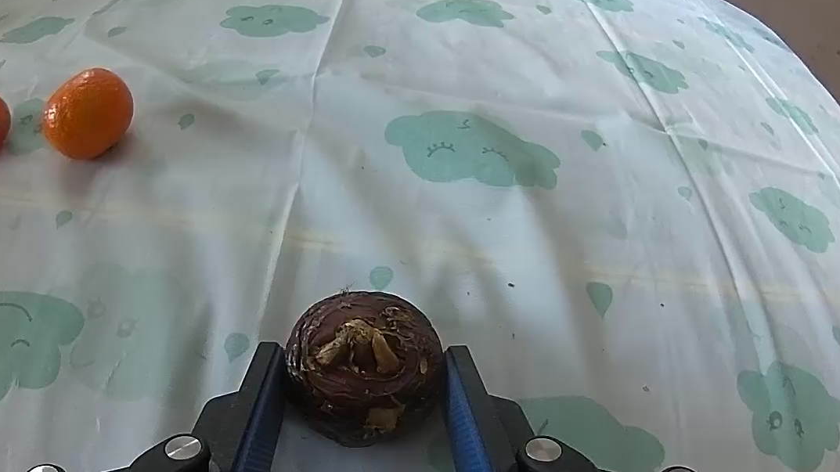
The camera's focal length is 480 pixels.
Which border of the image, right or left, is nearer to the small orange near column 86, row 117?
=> left
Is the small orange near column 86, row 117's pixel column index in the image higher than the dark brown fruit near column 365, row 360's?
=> no
